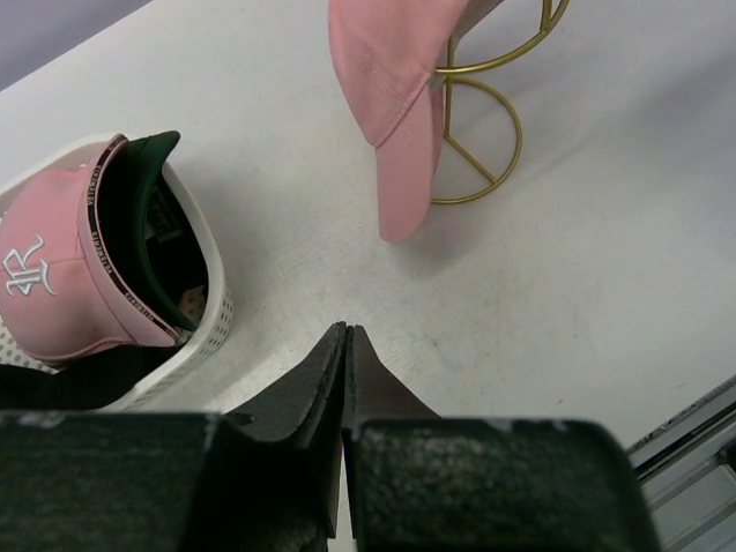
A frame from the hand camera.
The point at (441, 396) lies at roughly 389 millimetres from the camera.
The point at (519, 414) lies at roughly 378 millimetres from the camera.
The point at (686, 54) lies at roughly 451 millimetres from the camera.
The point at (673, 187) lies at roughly 415 millimetres from the camera.
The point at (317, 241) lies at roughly 445 millimetres from the camera.
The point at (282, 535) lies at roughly 57 millimetres from the camera.
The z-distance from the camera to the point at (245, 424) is 71 millimetres.
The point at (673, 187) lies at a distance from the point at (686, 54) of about 148 millimetres.
